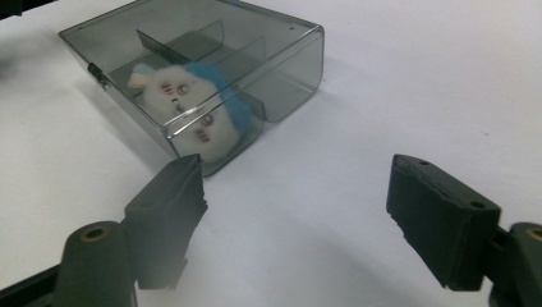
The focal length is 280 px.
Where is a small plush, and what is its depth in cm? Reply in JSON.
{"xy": [179, 86], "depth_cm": 16.1}
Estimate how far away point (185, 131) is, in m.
0.138
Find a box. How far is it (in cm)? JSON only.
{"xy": [207, 65], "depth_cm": 17.6}
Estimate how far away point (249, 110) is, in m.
0.165
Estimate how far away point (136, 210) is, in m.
0.063
